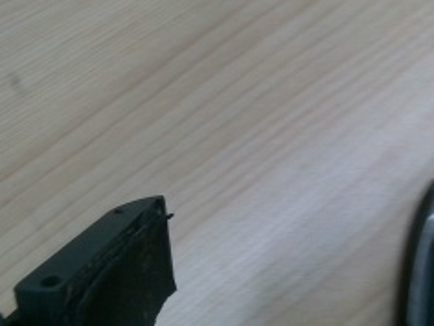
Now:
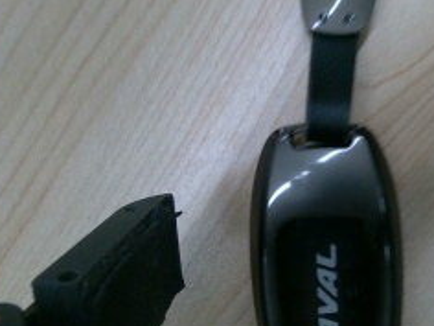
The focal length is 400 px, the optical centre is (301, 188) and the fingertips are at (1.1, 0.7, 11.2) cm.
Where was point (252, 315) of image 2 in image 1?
[381, 323]
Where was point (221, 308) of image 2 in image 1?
[353, 312]
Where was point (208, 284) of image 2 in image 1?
[347, 288]
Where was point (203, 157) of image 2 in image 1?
[370, 191]
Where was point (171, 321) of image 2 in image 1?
[297, 316]
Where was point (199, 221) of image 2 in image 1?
[355, 237]
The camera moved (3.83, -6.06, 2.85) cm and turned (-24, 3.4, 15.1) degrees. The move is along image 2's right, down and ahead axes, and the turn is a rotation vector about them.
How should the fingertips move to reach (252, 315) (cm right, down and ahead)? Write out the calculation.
In image 1: (381, 323)
Lens distortion: small
Corrected for the turn = (381, 323) rotated by (24, -3.4, -15.1) degrees = (363, 131)
Parallax in y = 131 - 315 = -184 px
Pixels from centre = 131 - 188 = -57 px
Depth = (focal length · move down - pixels from centre · move ahead) / parallax = (400 · (-6.06) - (-57) · 2.85) / (-184) = (-2424 - (-162.45)) / (-184) = -2261.55 / (-184) = 12.3 cm
Right of the camera = (x - centre x) · depth / focal length = (252 - 301) · 12.3 / 400 = -1.5 cm
Down from the camera = (y - centre y) · depth / focal length = (315 - 188) · 12.3 / 400 = 3.9 cm
Offset = (right, down, depth) - fingertips = (-1.5, 3.9, 12.3) - (1.1, 0.7, 11.2) = (-2.6, 3.2, 1.1) cm
Between the fingers? no
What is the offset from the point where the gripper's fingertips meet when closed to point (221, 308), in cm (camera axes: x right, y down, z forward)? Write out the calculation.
In image 1: (353, 312)
Lens distortion: small
Corrected for the turn = (353, 312) rotated by (24, -3.4, -15.1) degrees = (335, 128)
Parallax in y = 128 - 308 = -180 px
Pixels from centre = 128 - 188 = -60 px
Depth = (focal length · move down - pixels from centre · move ahead) / parallax = (400 · (-6.06) - (-60) · 2.85) / (-180) = (-2424 - (-171)) / (-180) = -2253 / (-180) = 12.5 cm
Right of the camera = (x - centre x) · depth / focal length = (221 - 301) · 12.5 / 400 = -2.5 cm
Down from the camera = (y - centre y) · depth / focal length = (308 - 188) · 12.5 / 400 = 3.8 cm
Offset = (right, down, depth) - fingertips = (-2.5, 3.8, 12.5) - (1.1, 0.7, 11.2) = (-3.6, 3.1, 1.3) cm
Between the fingers? no
